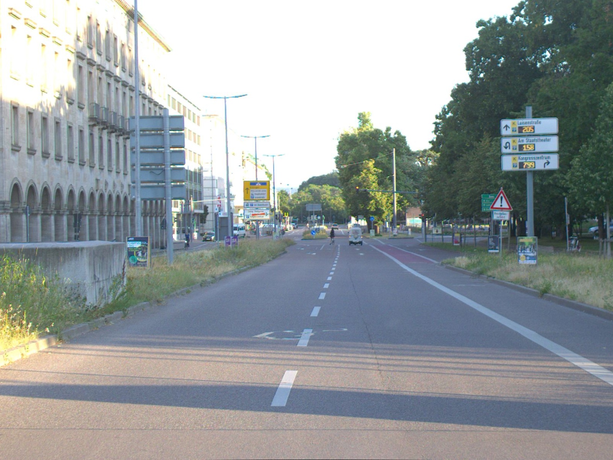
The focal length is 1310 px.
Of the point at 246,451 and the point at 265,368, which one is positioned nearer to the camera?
the point at 246,451

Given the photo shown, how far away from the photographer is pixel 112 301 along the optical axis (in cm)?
2064

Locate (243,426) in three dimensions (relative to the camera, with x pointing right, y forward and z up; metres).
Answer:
(-0.49, 10.31, -1.53)

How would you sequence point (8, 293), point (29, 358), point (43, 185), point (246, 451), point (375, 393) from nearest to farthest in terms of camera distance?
point (246, 451)
point (375, 393)
point (29, 358)
point (8, 293)
point (43, 185)

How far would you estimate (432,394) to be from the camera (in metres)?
12.6

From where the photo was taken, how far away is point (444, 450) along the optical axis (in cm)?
916

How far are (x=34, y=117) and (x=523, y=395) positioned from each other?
205 feet

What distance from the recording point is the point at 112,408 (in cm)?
1143

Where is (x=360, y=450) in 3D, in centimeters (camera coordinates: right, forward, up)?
(37, 910, -152)

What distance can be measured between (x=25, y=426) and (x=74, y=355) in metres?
6.14

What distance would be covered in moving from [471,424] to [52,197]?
6762 cm

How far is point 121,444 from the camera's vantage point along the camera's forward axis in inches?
370

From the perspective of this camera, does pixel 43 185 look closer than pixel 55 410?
No

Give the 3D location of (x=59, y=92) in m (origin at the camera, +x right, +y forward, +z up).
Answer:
(-14.66, 78.03, 8.10)

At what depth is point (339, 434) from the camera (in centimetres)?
992

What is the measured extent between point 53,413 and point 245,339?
7.91m

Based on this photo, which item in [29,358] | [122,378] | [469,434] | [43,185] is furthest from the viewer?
[43,185]

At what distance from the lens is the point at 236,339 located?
18862 millimetres

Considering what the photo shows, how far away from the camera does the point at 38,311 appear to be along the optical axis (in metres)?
17.7

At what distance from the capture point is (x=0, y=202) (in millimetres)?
68428

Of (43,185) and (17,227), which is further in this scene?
(43,185)

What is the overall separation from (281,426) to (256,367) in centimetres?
475

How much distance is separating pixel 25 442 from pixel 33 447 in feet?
0.72
